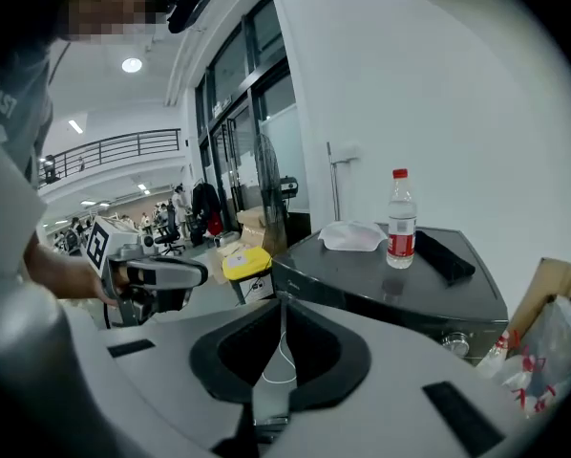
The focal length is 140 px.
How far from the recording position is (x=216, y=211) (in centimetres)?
309.7

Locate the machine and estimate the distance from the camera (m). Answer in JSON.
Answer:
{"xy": [389, 276], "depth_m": 0.270}

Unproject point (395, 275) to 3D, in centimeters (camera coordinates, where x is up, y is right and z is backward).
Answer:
(-10.3, 24.5, -26.7)

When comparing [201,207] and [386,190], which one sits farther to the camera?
[201,207]

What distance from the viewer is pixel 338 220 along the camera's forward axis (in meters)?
1.009

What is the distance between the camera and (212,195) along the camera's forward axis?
301.8 cm

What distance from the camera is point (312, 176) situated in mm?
1070

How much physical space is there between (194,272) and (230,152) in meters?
2.760

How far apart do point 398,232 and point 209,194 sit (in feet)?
11.144

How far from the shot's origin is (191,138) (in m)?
3.267

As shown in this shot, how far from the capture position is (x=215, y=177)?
3.069 m

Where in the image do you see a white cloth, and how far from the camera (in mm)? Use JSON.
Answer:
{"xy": [350, 236], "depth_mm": 413}

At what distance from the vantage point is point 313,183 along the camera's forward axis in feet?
3.558

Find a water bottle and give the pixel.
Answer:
(401, 220)

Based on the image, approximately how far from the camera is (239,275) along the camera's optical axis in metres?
0.958

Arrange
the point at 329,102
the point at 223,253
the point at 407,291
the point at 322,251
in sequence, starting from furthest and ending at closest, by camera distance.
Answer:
the point at 223,253 → the point at 329,102 → the point at 322,251 → the point at 407,291

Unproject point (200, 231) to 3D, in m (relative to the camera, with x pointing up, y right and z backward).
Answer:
(-0.070, -2.313, -3.584)

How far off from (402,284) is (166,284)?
0.392m

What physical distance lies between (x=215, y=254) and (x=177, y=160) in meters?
3.967
